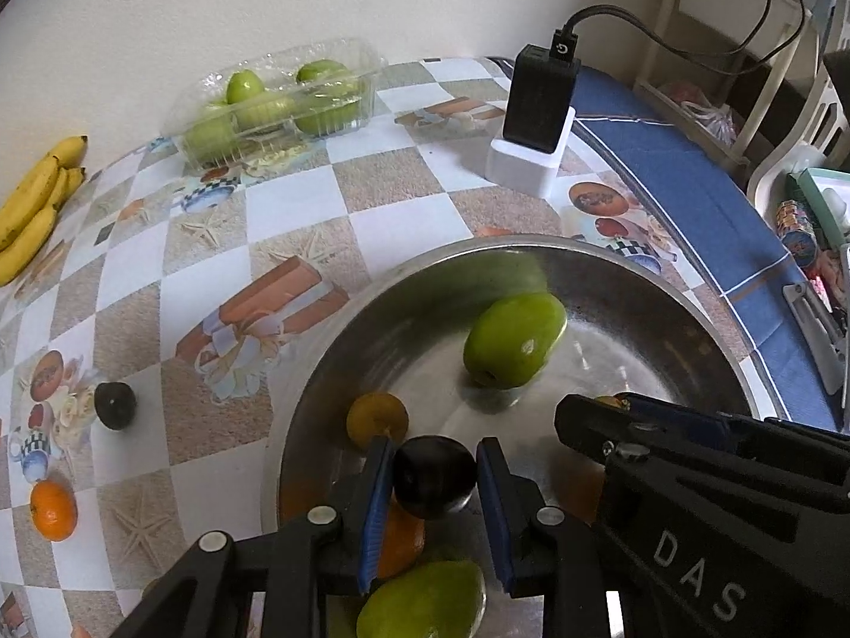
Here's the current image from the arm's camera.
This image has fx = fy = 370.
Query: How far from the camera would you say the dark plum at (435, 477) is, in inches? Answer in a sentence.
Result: The estimated depth of the dark plum at (435, 477) from the camera is 4.2 inches.
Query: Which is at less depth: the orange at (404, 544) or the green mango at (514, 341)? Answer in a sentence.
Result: In the comparison between the orange at (404, 544) and the green mango at (514, 341), the closer to the camera is the orange.
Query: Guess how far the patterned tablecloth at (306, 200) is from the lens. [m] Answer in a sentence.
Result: From the lens, the patterned tablecloth at (306, 200) is about 0.217 metres away.
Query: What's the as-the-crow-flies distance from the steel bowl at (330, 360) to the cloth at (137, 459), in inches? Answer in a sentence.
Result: The Euclidean distance from the steel bowl at (330, 360) to the cloth at (137, 459) measures 5.0 inches.
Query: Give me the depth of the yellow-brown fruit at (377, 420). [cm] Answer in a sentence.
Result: Looking through the camera, the yellow-brown fruit at (377, 420) is about 14.0 centimetres away.
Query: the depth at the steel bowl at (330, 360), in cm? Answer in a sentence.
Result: From where the picture was taken, the steel bowl at (330, 360) is about 14.1 centimetres away.
